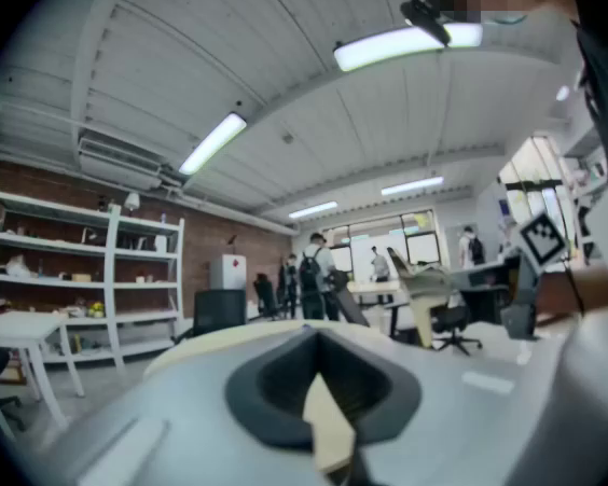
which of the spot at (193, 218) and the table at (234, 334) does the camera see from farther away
The spot at (193, 218).
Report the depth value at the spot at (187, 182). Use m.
2.45 meters.
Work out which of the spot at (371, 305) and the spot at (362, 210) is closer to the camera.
The spot at (371, 305).
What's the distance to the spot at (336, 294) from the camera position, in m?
0.98 meters.
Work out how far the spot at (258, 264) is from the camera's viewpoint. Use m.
4.31 meters.
